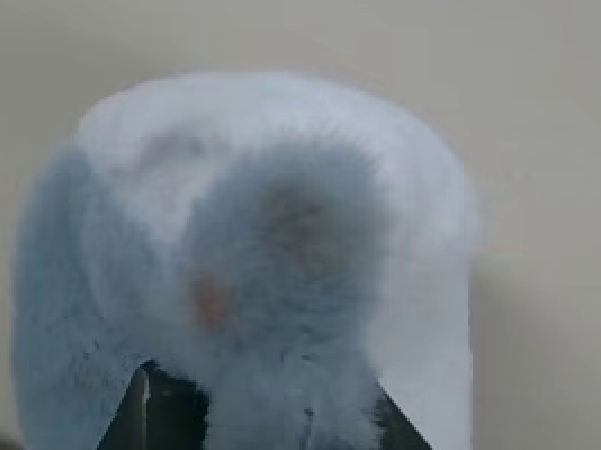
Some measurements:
(1) What's the range from the camera to the blue-grey plush at [239, 259] (cm)?
Solution: About 6.9 cm
(2) What is the distance between the blue-grey plush at [239, 259] and pixel [178, 313], measured point to point (cm)?
Solution: About 0.8 cm
(3) Quick one: depth of pixel [363, 356] (cm)?
Solution: About 7.0 cm
(4) How far does the camera sit from pixel [178, 370] (cm)?
Solution: About 7.2 cm
(5) What's the distance to pixel [196, 149] from the camera position (cm)?
Solution: About 8.6 cm
(6) Find the depth of pixel [392, 428]. In cm, please.
Solution: About 7.0 cm
(7) Where along the depth axis is pixel [381, 415], counting from the camera (cm)?
Solution: About 7.0 cm
